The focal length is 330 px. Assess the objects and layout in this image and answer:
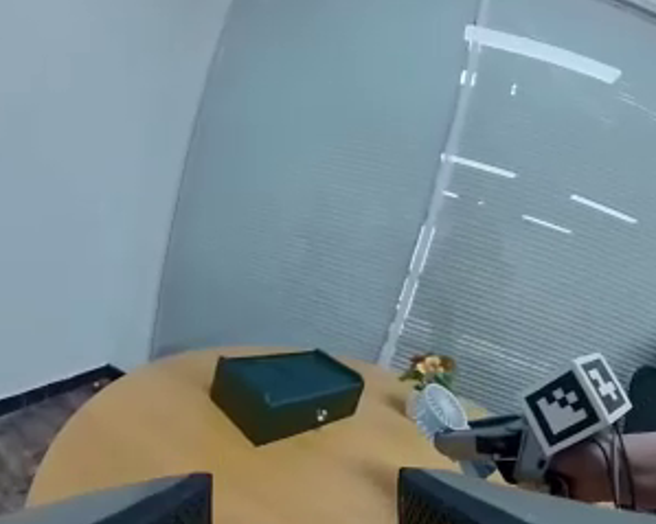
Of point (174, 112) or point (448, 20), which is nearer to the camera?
point (448, 20)

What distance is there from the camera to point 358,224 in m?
1.264

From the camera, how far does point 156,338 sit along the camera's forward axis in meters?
1.541

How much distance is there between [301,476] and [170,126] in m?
1.561

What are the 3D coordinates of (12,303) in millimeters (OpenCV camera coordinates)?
(-1214, 128, 969)

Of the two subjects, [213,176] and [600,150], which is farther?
[213,176]

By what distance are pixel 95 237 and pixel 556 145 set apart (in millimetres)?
1842

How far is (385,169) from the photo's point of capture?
123.9cm

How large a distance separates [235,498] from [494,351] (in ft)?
3.507

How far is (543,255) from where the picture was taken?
3.537ft

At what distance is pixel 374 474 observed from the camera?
0.443m

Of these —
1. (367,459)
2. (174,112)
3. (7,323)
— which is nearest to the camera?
(367,459)

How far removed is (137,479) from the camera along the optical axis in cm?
30.0

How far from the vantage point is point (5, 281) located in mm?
928

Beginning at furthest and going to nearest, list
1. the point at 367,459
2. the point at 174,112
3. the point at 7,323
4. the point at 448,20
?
the point at 174,112 > the point at 448,20 > the point at 7,323 > the point at 367,459

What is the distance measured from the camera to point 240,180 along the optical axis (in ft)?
4.613

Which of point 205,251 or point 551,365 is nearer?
point 551,365

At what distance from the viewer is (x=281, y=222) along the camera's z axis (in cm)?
135.0

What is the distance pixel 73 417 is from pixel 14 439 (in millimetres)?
1226

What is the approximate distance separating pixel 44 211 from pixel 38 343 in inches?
21.95

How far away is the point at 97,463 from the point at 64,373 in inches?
52.91

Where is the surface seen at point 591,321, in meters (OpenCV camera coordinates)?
(0.954, 0.190, 1.020)

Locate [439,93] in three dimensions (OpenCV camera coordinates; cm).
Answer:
(42.2, -64.4, 118.3)
